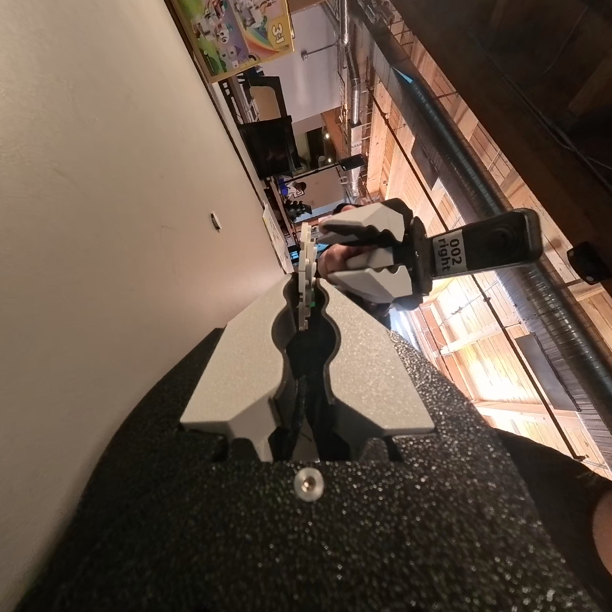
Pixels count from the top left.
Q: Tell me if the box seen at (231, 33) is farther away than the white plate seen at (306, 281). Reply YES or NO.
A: YES
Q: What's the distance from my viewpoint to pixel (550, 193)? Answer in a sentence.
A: The camera sees pixel (550, 193) at a depth of 211.1cm.
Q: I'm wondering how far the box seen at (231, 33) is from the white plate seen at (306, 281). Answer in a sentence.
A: As the crow flies, the white plate seen at (306, 281) to the box seen at (231, 33) is 44.7cm.
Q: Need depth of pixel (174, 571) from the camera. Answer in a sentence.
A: Pixel (174, 571) appears at a camera distance of 4.0cm.
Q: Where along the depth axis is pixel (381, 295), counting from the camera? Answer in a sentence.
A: Pixel (381, 295) lies at roughly 18.1cm from the camera.
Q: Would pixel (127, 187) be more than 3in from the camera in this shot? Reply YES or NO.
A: YES
